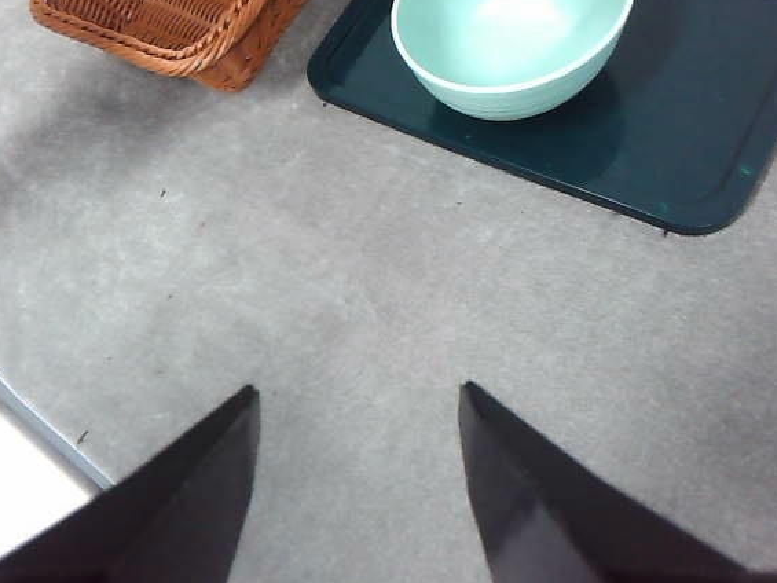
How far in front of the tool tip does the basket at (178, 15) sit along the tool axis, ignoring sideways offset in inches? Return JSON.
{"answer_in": 15.7}
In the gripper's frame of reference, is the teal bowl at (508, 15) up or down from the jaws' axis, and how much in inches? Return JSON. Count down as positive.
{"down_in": -2.8}
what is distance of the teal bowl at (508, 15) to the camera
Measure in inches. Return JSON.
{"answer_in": 14.5}
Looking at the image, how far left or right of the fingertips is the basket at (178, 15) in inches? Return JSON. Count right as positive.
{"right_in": -5.3}
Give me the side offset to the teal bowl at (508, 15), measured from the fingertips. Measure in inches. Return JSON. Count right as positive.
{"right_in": 3.5}
